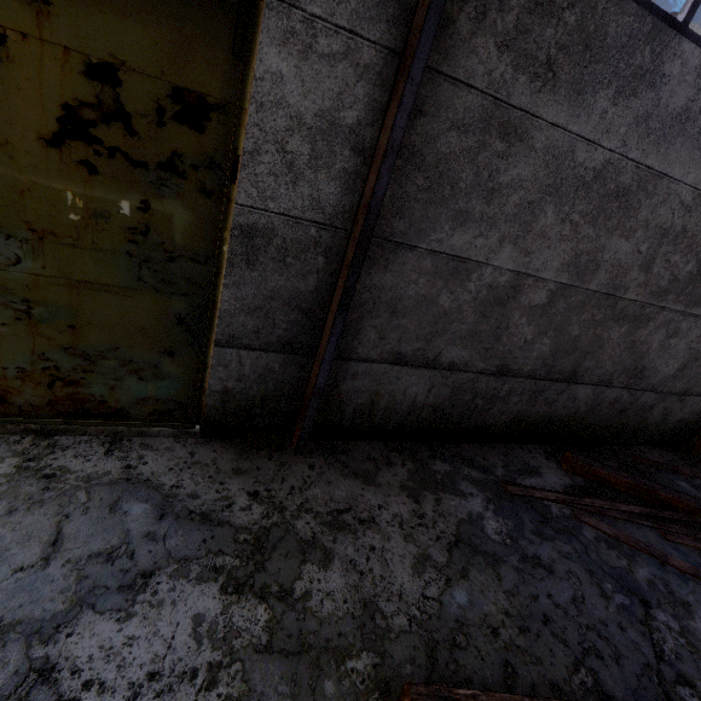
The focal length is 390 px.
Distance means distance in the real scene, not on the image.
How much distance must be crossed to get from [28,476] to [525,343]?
17.6 ft

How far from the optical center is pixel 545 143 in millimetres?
3659

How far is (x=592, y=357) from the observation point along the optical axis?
549 cm

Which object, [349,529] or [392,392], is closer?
[349,529]

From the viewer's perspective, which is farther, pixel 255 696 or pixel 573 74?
pixel 573 74

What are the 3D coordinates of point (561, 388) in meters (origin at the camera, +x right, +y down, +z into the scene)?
(3.02, 0.55, 5.65)

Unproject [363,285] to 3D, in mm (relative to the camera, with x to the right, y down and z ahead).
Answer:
(120, -640, 3838)

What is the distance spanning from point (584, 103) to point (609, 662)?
194 inches

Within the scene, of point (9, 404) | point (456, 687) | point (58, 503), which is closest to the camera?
point (456, 687)

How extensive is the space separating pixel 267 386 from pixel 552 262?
345cm

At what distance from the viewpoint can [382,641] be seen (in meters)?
2.95

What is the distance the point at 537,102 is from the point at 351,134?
1.71 meters

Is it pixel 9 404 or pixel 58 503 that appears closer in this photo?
pixel 58 503

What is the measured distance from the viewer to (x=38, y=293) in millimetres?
3186

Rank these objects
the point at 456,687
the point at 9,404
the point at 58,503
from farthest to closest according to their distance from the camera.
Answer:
the point at 9,404, the point at 58,503, the point at 456,687

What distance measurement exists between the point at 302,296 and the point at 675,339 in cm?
567

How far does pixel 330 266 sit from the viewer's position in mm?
3630

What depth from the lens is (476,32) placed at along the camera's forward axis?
119 inches

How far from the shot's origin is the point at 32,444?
3500 mm

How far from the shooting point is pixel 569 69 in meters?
3.38

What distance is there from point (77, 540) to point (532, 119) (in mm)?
5147

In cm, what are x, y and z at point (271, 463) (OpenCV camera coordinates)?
(-87, 123, 418)

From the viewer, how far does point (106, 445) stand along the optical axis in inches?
147
